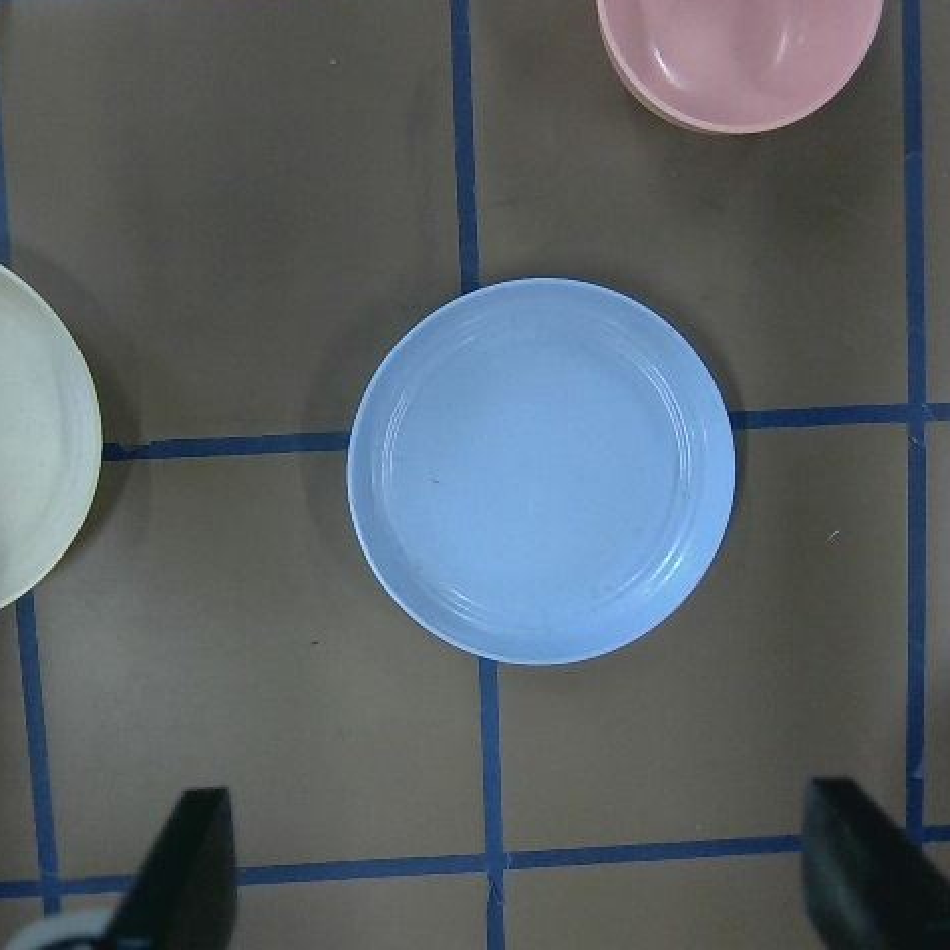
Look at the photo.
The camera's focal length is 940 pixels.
Question: Does the hand have to go higher or lower in its camera image to point at the light blue plate at pixel column 544, row 445?
Answer: up

Question: The pink plate at pixel column 713, row 55 — how much sideways and how much up or down to line up? Spell it out.
Answer: thirteen centimetres right, then twenty-three centimetres up

Question: In which direction and by how much should the end effector translate sideways to align with the light blue plate at pixel column 544, row 445? Spell it out.
Answer: four centimetres right

